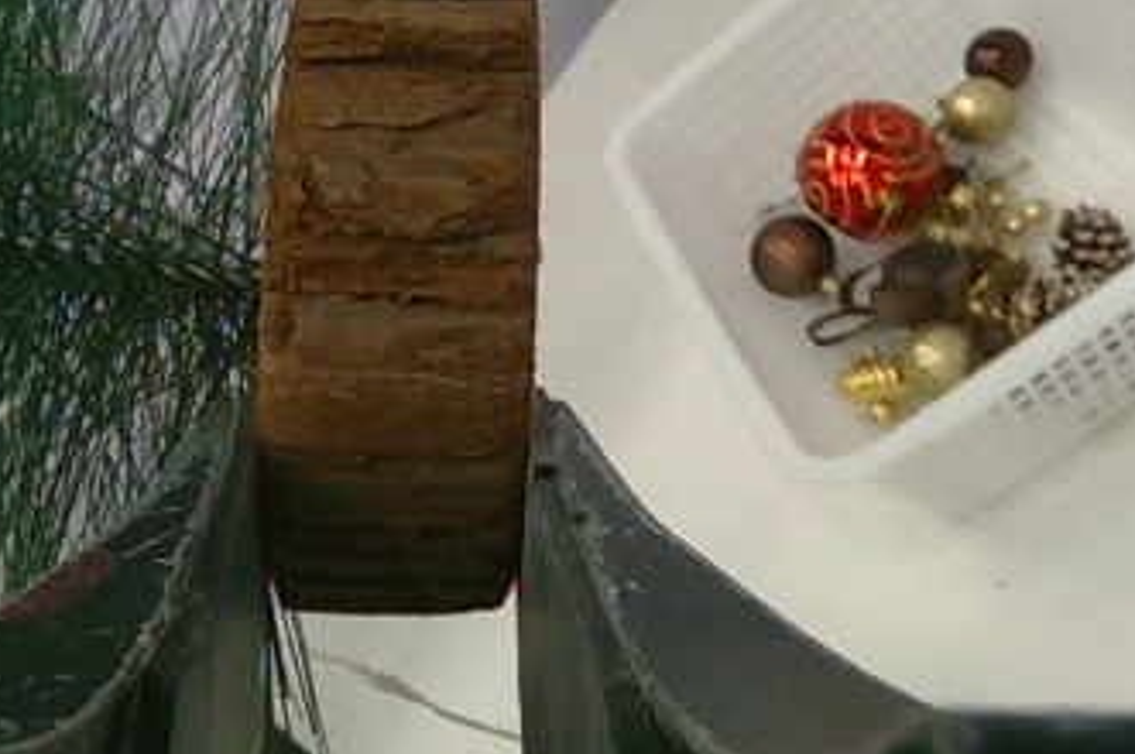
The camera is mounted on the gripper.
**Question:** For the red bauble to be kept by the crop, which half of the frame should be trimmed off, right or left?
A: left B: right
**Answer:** A

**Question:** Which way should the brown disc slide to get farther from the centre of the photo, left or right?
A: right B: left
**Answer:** B

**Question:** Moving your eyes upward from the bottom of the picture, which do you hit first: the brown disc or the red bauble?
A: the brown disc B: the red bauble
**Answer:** A

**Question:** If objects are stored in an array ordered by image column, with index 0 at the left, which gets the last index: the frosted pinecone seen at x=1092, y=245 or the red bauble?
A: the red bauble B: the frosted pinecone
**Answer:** B

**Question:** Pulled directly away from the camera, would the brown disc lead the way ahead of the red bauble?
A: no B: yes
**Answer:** A

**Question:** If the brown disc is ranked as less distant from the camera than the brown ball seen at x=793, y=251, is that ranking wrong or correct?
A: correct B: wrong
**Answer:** A

